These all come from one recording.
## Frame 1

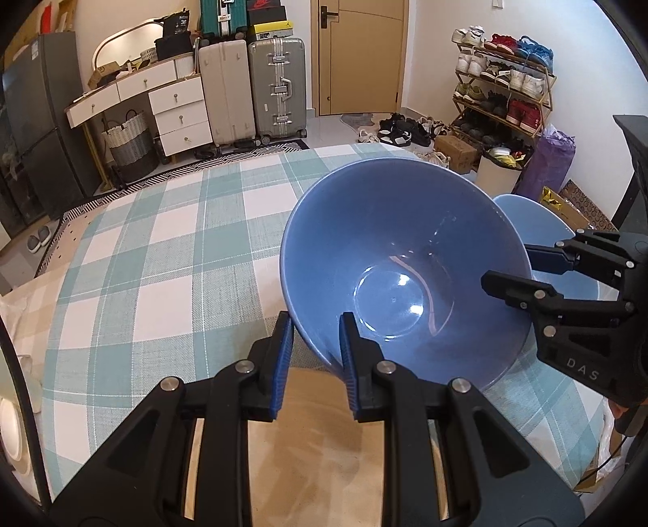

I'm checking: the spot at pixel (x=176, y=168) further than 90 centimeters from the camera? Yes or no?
yes
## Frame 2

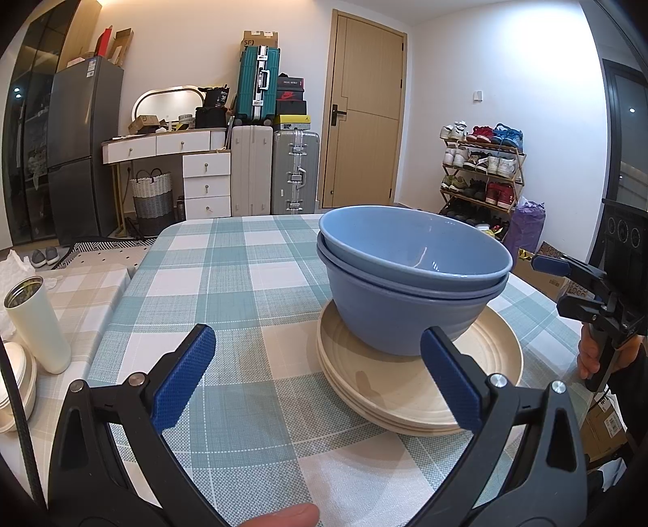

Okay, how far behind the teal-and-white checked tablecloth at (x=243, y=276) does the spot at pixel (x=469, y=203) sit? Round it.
142 centimeters
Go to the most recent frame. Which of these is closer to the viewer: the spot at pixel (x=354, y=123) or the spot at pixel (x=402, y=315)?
the spot at pixel (x=402, y=315)
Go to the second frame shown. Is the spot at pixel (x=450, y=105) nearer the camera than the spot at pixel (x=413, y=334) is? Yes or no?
no
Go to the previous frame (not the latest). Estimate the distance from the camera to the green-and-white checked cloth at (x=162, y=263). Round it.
27 centimeters
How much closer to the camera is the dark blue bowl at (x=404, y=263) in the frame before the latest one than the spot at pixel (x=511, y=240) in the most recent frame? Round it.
103 centimeters
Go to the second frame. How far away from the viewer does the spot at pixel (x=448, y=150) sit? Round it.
164 centimeters
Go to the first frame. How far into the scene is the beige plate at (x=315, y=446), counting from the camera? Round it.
14 centimeters
